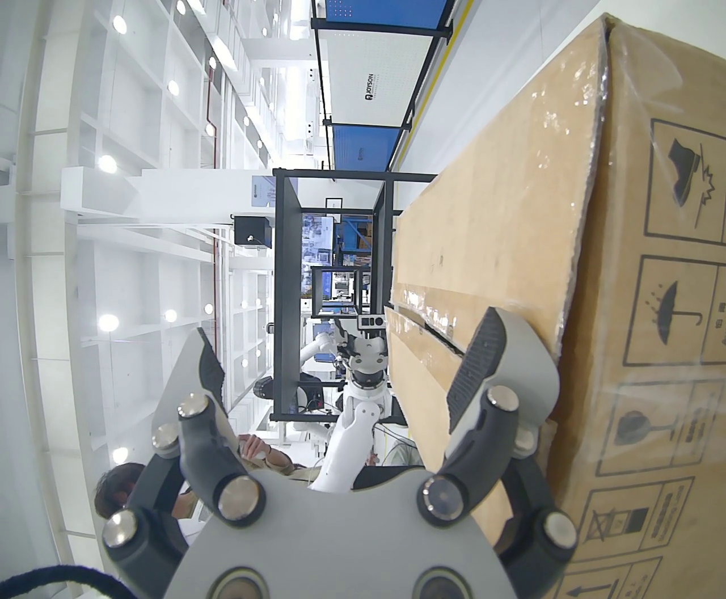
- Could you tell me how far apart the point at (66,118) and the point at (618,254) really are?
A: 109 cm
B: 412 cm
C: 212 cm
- B
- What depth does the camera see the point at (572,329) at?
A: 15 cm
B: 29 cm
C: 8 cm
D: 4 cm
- C
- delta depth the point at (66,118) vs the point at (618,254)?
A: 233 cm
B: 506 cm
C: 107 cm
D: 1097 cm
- A
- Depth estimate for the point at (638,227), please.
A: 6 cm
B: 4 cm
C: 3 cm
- A
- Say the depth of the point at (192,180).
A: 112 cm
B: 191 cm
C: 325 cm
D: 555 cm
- C
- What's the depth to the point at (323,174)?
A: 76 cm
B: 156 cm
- A
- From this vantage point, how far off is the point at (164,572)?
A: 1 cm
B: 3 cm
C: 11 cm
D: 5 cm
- D
